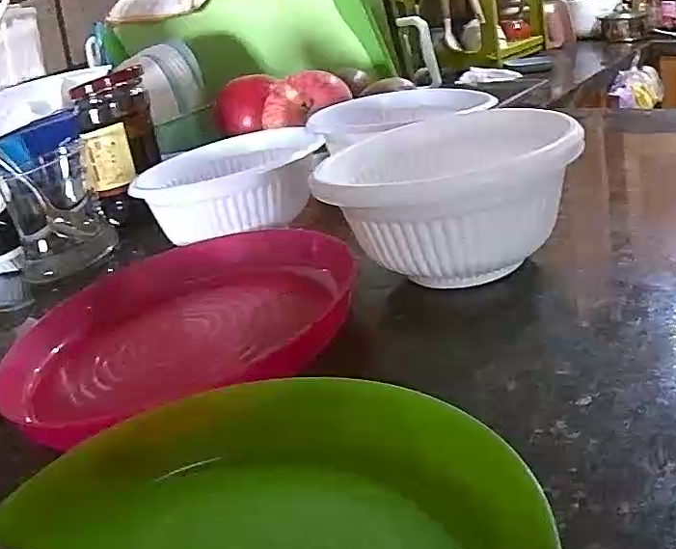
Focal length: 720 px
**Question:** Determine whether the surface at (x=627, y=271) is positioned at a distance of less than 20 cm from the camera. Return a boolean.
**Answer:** false

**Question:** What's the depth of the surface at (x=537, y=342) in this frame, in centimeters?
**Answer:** about 27.0 cm

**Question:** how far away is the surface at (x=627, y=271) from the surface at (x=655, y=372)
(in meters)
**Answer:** about 0.089 m

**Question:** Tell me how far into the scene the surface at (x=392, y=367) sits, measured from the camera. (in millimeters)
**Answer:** about 278 mm

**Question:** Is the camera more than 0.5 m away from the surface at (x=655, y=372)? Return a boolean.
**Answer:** false

